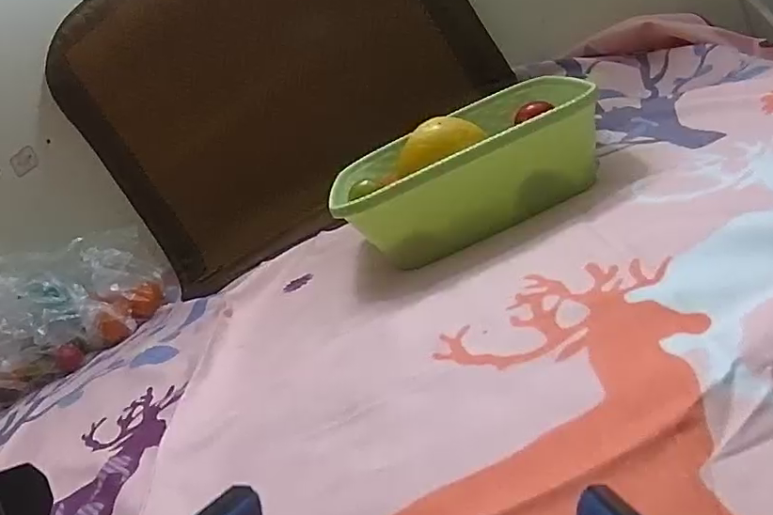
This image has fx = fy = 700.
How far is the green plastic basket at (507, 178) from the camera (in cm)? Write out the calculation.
True size: about 15.3 cm
Edges: (355, 228), (595, 116)
Size in the image = sqrt((595 - 355)^2 + (228 - 116)^2) = 265 px
Depth = focal length * true size / size in the image = 700 * 15.3 / 265 = 40.4 cm
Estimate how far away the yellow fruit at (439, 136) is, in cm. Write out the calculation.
True size: about 5.0 cm
Edges: (397, 157), (471, 122)
Size in the image = sqrt((471 - 397)^2 + (157 - 122)^2) = 82 px
Depth = focal length * true size / size in the image = 700 * 5.0 / 82 = 42.7 cm
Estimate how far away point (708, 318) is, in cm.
24.2
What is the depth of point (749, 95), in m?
0.41
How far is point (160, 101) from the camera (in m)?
0.64
